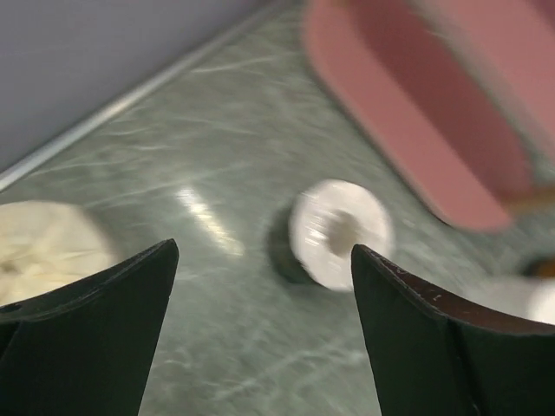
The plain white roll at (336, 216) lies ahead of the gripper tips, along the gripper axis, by 11.4 centimeters.
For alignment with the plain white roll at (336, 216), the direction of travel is right.
